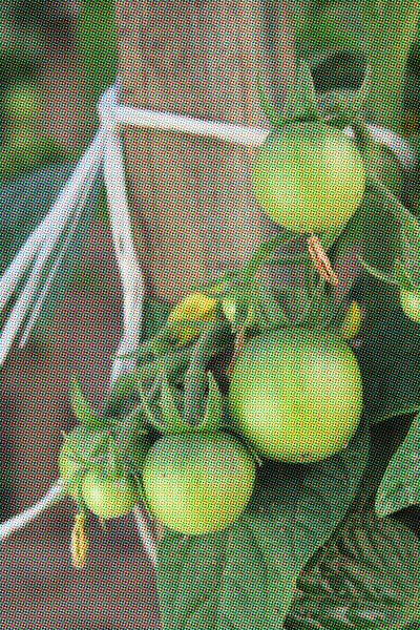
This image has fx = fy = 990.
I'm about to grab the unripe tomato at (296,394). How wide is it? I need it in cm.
Roughly 4.8 centimetres.
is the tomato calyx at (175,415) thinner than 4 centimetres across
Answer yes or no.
Yes
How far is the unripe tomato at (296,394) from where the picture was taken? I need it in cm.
The unripe tomato at (296,394) sits about 34.9 centimetres away.
